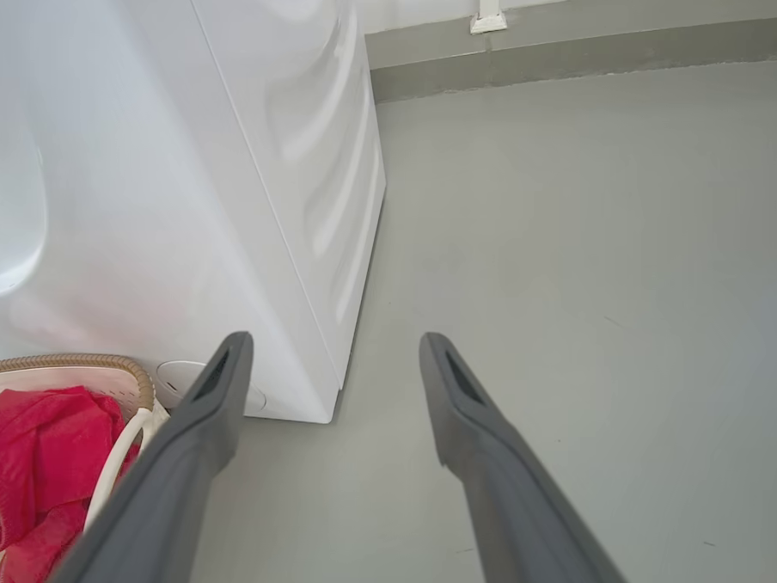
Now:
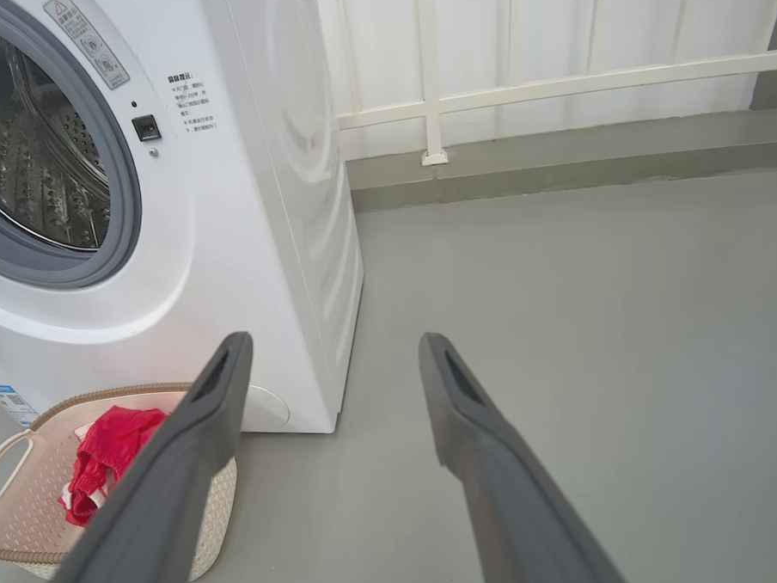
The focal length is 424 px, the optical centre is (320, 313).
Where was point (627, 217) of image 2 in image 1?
[760, 106]
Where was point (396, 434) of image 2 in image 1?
[421, 427]
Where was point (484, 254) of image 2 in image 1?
[553, 157]
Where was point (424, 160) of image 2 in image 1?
[473, 26]
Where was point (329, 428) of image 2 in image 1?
[324, 415]
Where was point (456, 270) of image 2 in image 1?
[513, 180]
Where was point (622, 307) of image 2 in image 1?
[764, 241]
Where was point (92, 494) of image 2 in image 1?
out of view
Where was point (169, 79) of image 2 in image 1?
out of view
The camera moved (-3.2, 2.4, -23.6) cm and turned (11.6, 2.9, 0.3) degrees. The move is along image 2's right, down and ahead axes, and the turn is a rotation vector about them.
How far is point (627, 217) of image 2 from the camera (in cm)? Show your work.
Same point in image 1: (760, 106)
Lens distortion: too large to triangulate
Estimated depth ≈ 101.7 cm
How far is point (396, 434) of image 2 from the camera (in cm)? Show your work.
Same point in image 1: (421, 427)
Lens distortion: small
With the camera's turn undone = (421, 427) rotated by (-11.6, -2.9, -0.3) degrees = (406, 523)
Shift in y = 523 - 434 = 89 px
Pixels from centre = 523 - 313 = 210 px
Depth = (focal length * move down - pixels from centre * move ahead) / shift = (424 * 2.4 - 210 * (-23.6)) / 89 = (1017.6 - (-4956)) / 89 = 5973.6 / 89 = 67.1 cm
